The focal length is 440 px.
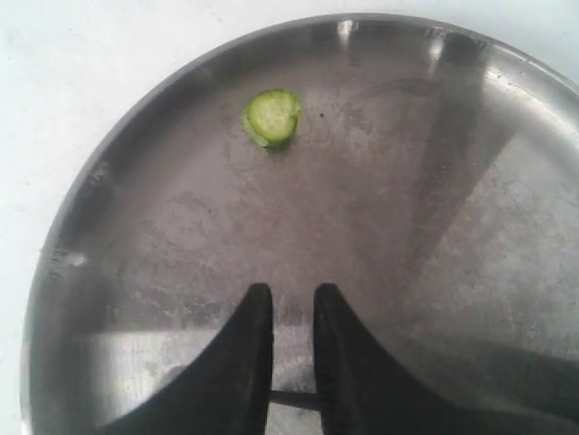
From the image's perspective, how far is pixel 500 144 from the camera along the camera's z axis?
0.636ft

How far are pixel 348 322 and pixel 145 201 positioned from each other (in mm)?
110

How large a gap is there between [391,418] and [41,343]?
14.0 centimetres

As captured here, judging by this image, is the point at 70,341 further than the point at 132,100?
No

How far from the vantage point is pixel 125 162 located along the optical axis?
0.175 m

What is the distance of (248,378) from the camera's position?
74 millimetres

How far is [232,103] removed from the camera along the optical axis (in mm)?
188

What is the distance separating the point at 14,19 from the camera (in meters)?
0.200

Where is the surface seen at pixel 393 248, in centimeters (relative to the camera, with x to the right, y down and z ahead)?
(4.2, 2.1, 18.0)

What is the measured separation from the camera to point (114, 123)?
0.185 metres

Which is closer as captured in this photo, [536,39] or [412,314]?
[412,314]

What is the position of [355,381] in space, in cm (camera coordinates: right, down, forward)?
(1.1, 3.0, 7.3)

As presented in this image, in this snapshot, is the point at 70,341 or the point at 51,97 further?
the point at 51,97

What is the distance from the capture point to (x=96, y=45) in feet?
0.646

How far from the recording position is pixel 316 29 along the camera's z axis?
0.190 metres

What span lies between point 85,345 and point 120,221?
4.6cm

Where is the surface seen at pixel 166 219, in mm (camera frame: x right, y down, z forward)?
(-48, 9, 176)

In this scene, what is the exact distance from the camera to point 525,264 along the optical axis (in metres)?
0.181

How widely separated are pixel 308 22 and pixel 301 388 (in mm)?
146

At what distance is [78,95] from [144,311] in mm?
95

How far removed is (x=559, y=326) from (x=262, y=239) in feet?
0.394
